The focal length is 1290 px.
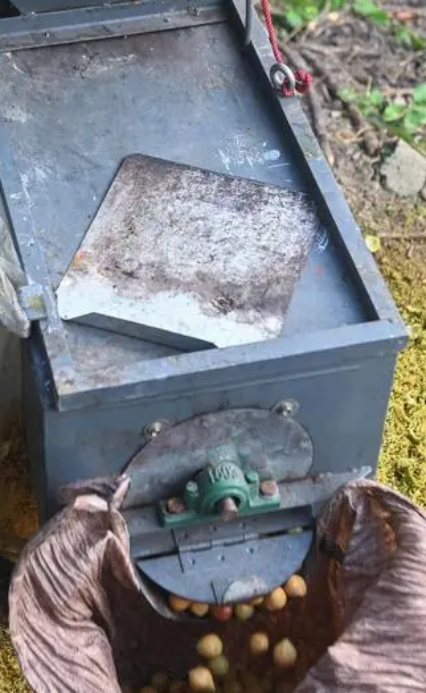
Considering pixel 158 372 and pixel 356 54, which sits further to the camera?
pixel 356 54

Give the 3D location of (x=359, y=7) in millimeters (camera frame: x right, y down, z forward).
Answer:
(496, -1145, 4284)

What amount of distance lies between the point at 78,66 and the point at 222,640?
1.18 meters

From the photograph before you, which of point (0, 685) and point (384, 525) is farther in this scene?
point (0, 685)

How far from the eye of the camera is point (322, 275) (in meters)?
2.37

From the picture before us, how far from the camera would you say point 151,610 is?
98.0 inches

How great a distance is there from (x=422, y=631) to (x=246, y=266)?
0.70 m

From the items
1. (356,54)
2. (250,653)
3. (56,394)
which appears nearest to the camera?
(56,394)

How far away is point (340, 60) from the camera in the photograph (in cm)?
415

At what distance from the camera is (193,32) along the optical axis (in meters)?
2.70

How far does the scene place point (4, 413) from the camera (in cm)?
263

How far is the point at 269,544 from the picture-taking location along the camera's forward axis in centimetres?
237

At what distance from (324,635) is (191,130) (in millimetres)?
1014

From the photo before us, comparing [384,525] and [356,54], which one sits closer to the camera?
[384,525]

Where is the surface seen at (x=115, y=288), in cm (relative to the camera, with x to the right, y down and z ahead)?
(-17, -10, 230)

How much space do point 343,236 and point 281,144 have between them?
279mm

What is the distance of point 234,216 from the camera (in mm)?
2426

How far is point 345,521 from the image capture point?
236 cm

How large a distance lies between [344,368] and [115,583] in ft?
1.90

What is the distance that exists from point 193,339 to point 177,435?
0.57ft

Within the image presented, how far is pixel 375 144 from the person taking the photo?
12.9 feet

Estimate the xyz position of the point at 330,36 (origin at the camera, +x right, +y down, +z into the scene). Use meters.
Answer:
(0.39, -1.03, 4.22)

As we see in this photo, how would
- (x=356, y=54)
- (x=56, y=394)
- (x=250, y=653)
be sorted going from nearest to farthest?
(x=56, y=394), (x=250, y=653), (x=356, y=54)
